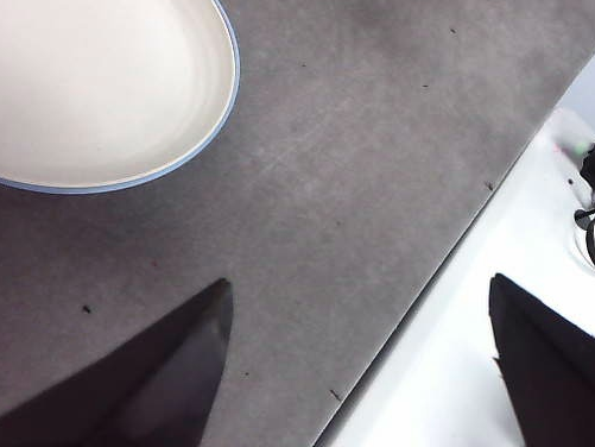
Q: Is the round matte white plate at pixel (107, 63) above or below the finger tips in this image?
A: The round matte white plate at pixel (107, 63) appears above the finger tips in the image.
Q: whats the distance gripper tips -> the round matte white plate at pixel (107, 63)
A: The round matte white plate at pixel (107, 63) is 29.0cm away.
